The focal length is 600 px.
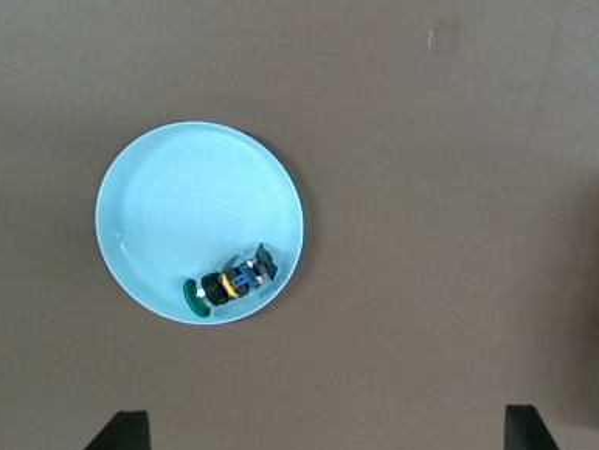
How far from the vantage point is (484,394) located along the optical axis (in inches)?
22.68

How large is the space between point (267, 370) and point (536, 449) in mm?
488

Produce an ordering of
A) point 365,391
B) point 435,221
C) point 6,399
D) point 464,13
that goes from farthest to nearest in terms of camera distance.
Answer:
point 6,399
point 365,391
point 435,221
point 464,13

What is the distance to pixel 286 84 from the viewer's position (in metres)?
0.53

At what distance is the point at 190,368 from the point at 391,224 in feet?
0.79

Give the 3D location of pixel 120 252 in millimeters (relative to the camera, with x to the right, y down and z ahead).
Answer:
(-163, 24, 578)

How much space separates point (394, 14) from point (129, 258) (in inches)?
12.90

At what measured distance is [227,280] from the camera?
1.783ft

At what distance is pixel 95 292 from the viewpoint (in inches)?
23.55

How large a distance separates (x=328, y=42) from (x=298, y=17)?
0.108 feet

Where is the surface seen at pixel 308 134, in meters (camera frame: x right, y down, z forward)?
(0.009, -0.082, 0.539)

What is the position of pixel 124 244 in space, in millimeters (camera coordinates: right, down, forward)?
(-159, 17, 579)

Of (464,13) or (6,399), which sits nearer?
(464,13)

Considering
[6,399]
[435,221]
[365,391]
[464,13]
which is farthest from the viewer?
[6,399]

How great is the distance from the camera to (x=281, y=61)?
1.729 ft

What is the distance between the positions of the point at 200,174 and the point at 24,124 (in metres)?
0.17

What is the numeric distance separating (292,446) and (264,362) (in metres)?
0.09

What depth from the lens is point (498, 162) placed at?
52.4cm

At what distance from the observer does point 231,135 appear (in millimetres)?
538

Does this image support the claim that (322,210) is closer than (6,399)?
Yes

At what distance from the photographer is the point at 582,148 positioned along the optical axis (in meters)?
0.51

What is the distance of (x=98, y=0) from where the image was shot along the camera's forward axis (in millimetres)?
534
